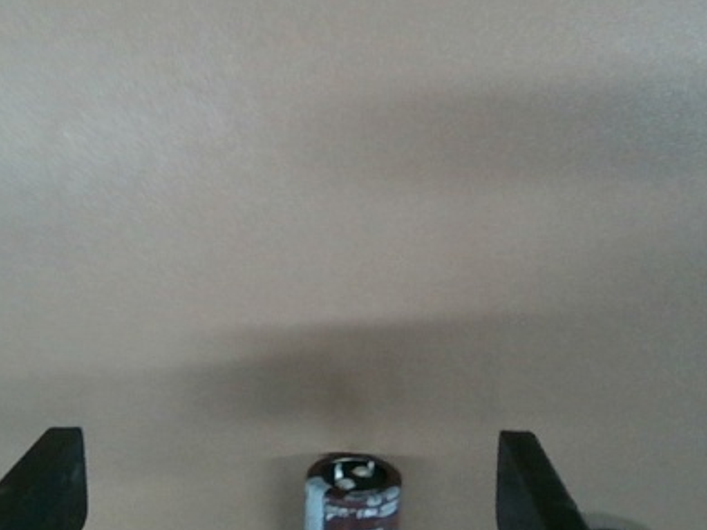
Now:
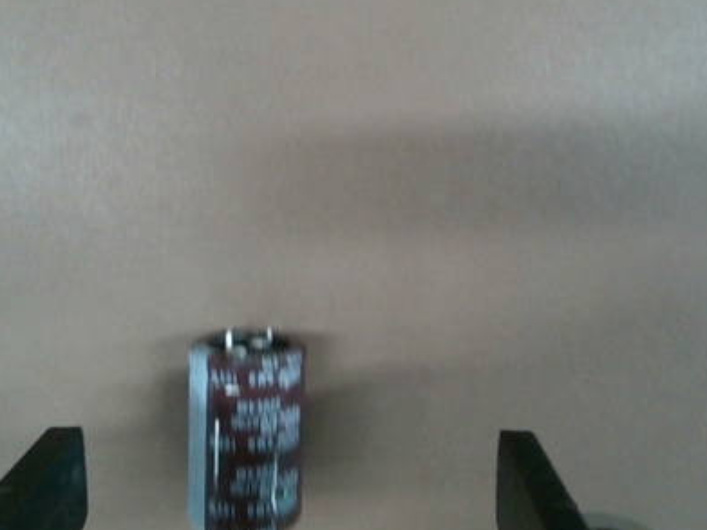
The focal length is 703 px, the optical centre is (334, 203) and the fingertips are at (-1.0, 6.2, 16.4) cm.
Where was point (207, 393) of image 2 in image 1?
[322, 522]
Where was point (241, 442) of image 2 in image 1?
out of view
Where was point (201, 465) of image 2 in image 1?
out of view
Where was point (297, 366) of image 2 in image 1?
[395, 500]
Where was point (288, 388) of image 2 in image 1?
[388, 517]
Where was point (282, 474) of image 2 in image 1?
out of view
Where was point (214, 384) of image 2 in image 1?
[328, 516]
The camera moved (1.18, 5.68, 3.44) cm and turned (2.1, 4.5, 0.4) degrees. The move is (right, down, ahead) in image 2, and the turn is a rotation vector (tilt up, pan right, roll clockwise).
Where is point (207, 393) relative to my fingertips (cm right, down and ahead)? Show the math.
Match in image 1: (322, 522)
Lens distortion: small
Corrected for the turn = (322, 522) rotated by (-2.1, -4.5, -0.4) degrees = (268, 555)
Shift in y = 555 - 393 = 162 px
Pixels from centre = 555 - 203 = 352 px
Depth = (focal length * move down - pixels from centre * move ahead) / shift = (703 * 5.68 - 352 * 3.44) / 162 = (3993.04 - 1210.88) / 162 = 2782.16 / 162 = 17.2 cm
Right of the camera = (x - centre x) * depth / focal length = (207 - 334) * 17.2 / 703 = -3.1 cm
Down from the camera = (y - centre y) * depth / focal length = (393 - 203) * 17.2 / 703 = 4.6 cm
From the fingertips = (right, down, depth) - fingertips = (-3.1, 4.6, 17.2) - (-1.0, 6.2, 16.4) = (-2.1, -1.6, 0.8) cm
Between the fingers? maybe
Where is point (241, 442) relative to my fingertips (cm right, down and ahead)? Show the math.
Match in image 1: out of view, so can't triangulate
Depth: about 16.8 cm
Right of the camera = (x - centre x) * depth / focal length = (241 - 334) * 16.8 / 703 = -2.2 cm
Down from the camera = (y - centre y) * depth / focal length = (442 - 203) * 16.8 / 703 = 5.7 cm
From the fingertips = (right, down, depth) - fingertips = (-2.2, 5.7, 16.8) - (-1.0, 6.2, 16.4) = (-1.2, -0.5, 0.4) cm
Between the fingers? yes
